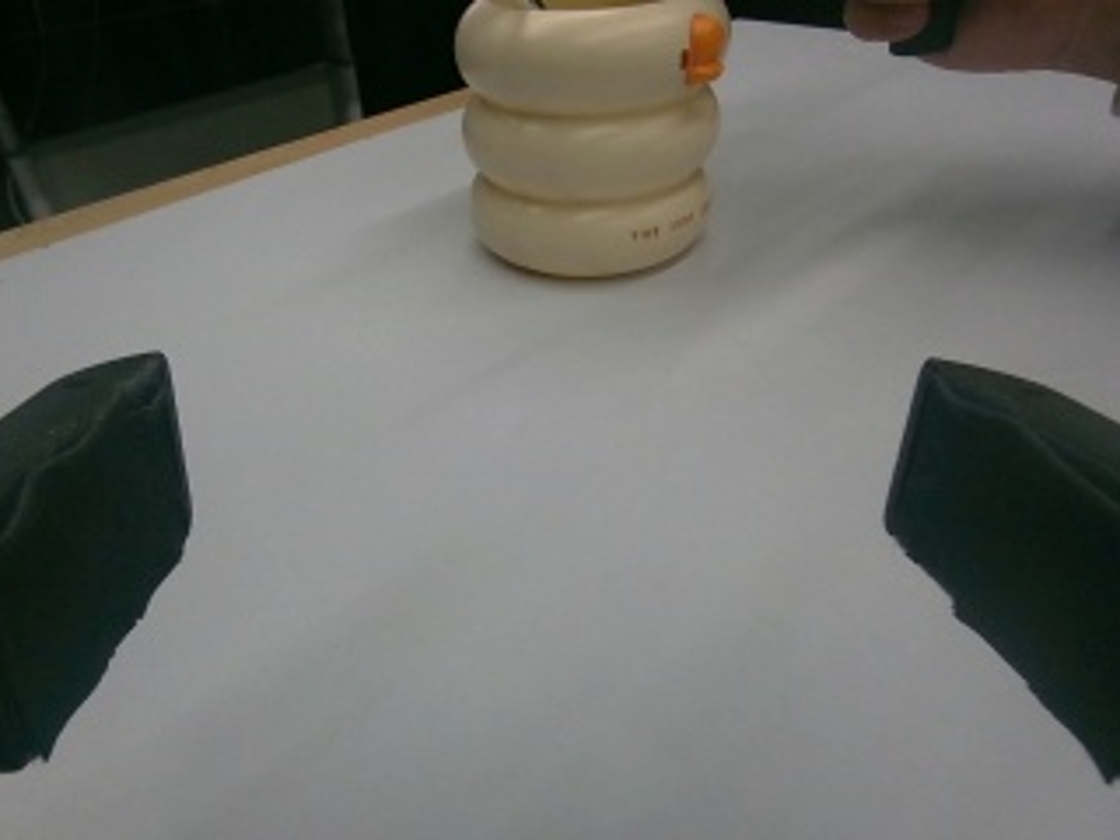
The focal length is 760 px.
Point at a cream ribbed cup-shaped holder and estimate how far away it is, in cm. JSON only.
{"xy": [589, 71], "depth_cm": 26.0}
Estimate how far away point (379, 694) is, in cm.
16.9
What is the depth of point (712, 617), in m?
0.180
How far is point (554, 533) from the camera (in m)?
0.205
